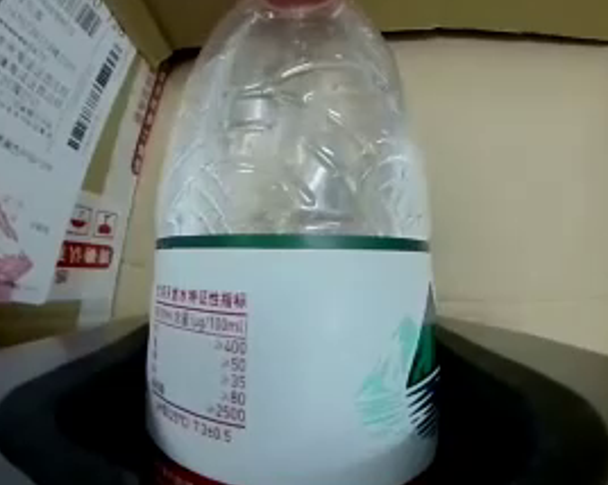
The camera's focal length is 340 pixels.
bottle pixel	<291, 243>
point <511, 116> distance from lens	5 inches
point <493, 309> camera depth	5 inches
